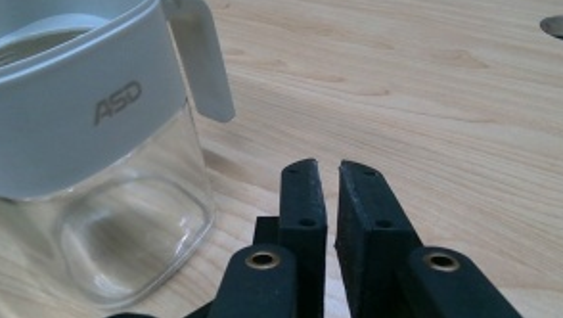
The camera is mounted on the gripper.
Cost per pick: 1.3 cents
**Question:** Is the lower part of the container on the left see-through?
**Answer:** Yes, the lower part of the container is see-through.

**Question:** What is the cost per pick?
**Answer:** The cost per pick is 1.3 cents.

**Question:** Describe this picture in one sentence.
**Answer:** A black two-fingered gripper reaches over a light wood-grain surface, with a clear container that has a pale grey top and handle on the left.

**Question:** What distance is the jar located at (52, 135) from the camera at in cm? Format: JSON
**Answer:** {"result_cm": 11.2}

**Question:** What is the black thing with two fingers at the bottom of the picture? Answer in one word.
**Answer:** Gripper

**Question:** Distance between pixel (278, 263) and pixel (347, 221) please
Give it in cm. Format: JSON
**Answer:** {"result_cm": 2.4}

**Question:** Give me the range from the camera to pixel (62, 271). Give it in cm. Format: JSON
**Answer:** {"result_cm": 18.4}

